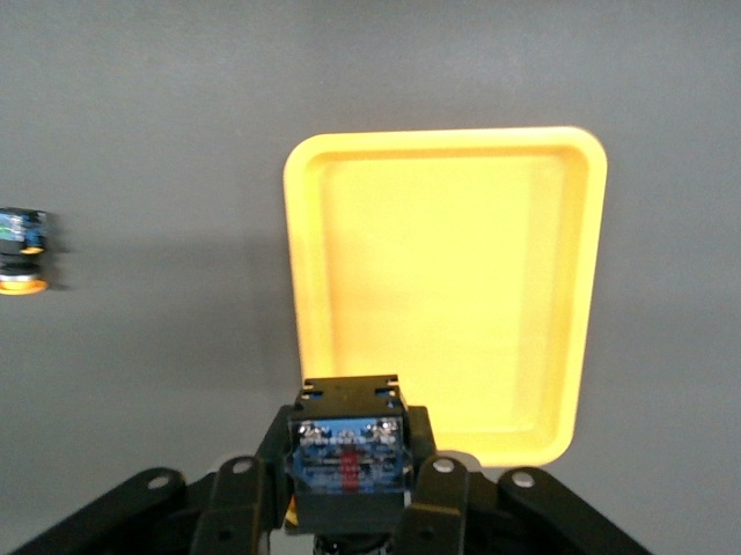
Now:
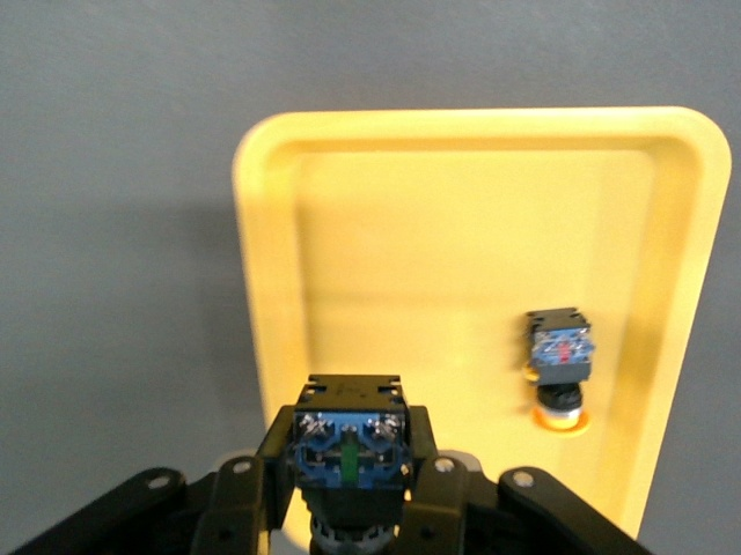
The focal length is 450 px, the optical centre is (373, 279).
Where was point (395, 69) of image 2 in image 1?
[389, 104]
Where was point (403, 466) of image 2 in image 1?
moved
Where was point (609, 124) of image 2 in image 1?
[529, 138]
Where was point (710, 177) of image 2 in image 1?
[594, 171]
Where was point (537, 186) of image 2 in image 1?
[487, 180]
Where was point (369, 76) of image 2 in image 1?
[372, 108]
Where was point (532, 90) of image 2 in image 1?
[480, 116]
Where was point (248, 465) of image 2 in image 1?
on the gripper
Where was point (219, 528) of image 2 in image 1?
on the gripper
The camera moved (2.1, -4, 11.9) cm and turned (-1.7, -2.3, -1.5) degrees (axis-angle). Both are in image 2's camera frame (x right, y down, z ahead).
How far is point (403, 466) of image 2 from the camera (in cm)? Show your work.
Match in image 1: it moved, so can't triangulate
Depth by eye ≈ 13.3 cm
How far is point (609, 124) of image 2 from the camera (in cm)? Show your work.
Match in image 1: (529, 138)
Lens distortion: small
Without the rotation = (529, 138) rotated by (1.7, 2.3, 1.5) degrees = (555, 125)
Disparity in x = 555 - 609 = -54 px
Pixels from centre = 555 - 373 = 182 px
Depth = (focal length × move right - pixels from centre × move ahead) / disparity = (450 × 2.1 - 182 × 11.9) / (-54) = (945 - 2165.8) / (-54) = -1220.8 / (-54) = 22.6 cm
